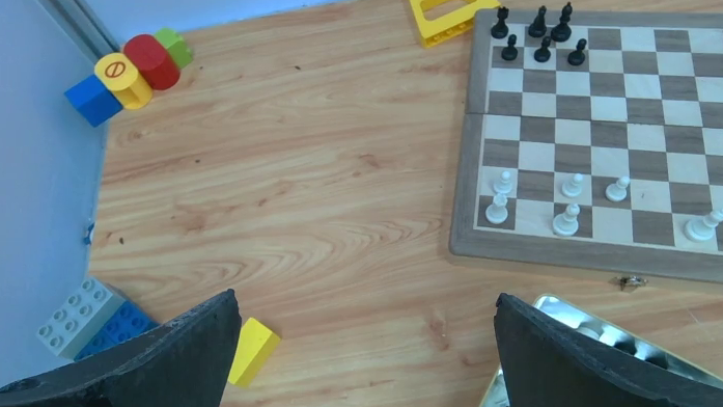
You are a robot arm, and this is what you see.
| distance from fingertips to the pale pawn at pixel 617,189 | 0.305 metres. |
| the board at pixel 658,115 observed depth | 0.397 metres. |
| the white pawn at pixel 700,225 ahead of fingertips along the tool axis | 0.155 metres. |
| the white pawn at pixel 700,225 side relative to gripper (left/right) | Right. |
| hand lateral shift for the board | 0.257 metres right. |
